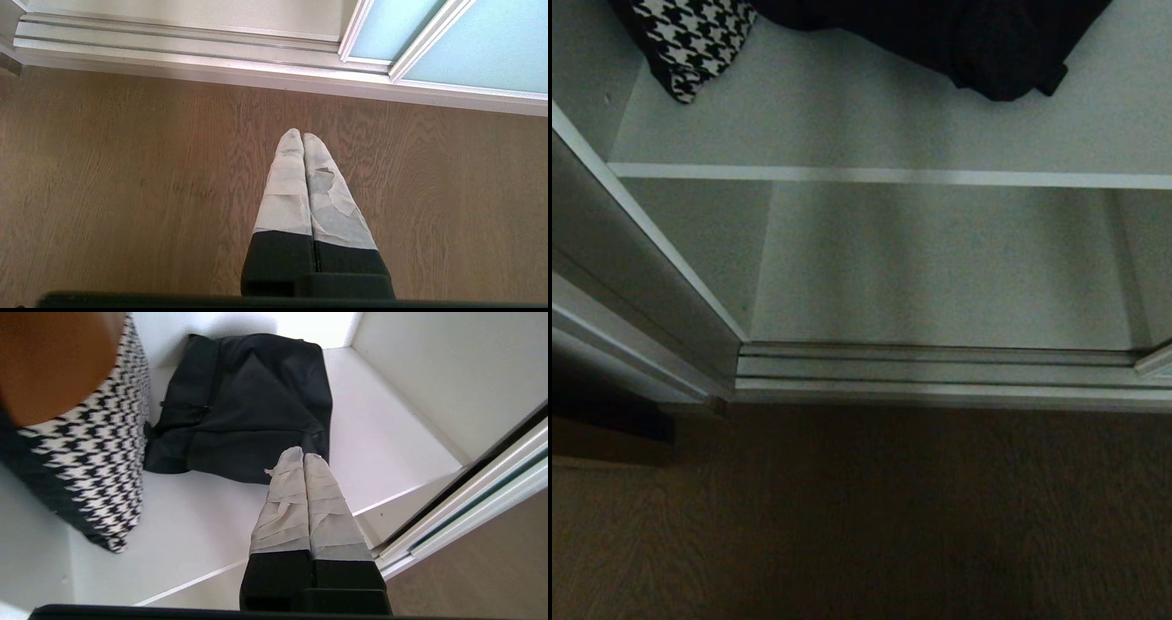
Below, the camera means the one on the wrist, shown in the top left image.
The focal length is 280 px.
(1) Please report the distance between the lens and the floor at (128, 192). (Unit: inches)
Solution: Depth: 23.9 in.
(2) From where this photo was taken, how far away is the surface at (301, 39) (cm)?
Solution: 61.2 cm.
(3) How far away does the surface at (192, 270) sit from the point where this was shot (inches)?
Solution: I'd estimate 22.7 in.
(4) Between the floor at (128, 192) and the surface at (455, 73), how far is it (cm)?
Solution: I'd say 71.9 cm.
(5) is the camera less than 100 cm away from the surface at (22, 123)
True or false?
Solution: True
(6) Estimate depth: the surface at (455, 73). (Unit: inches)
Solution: I'd estimate 21.1 in.
